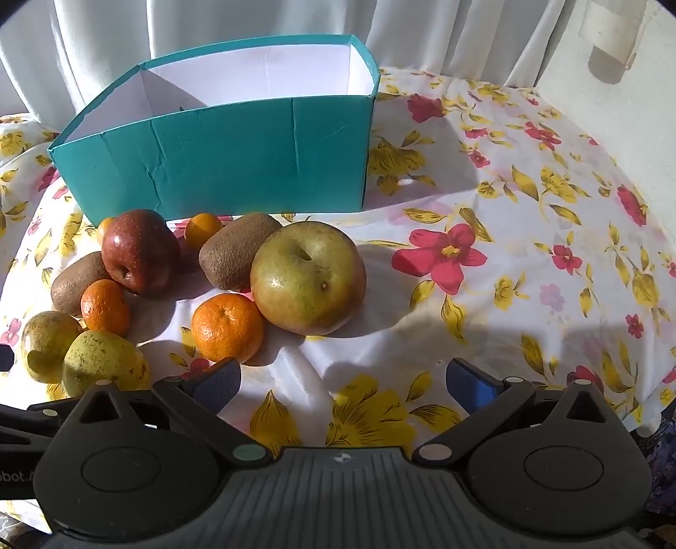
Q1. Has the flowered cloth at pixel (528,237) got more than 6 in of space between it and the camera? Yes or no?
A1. yes

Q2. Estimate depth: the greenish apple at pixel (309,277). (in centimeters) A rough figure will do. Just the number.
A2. 17

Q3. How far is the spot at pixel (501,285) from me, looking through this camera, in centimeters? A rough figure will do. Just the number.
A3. 23

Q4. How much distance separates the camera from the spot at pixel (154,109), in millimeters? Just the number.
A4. 327

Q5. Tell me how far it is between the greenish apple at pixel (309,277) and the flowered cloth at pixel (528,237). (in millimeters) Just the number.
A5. 225

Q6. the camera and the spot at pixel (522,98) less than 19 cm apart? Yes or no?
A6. no

